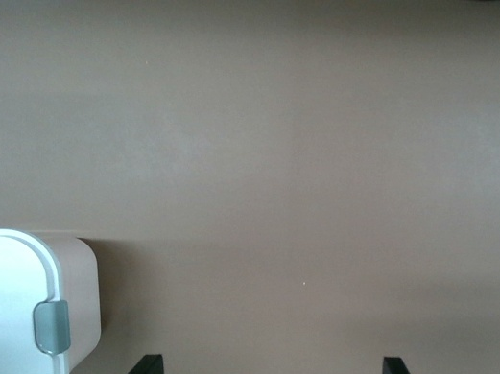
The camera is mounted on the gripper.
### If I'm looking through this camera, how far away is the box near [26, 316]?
0.445 metres

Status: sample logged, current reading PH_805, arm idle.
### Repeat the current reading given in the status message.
The current reading is PH_805.

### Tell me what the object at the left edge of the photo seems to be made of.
It seems to be made of plastic.

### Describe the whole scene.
A plain brownish-grey surface fills most of the view. At the lower left, a pale, rounded container with a grey latch is partly in view. Two dark tips, probably the gripper's fingers, poke in at the bottom edge.

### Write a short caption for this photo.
Pale latched container on a plain surface

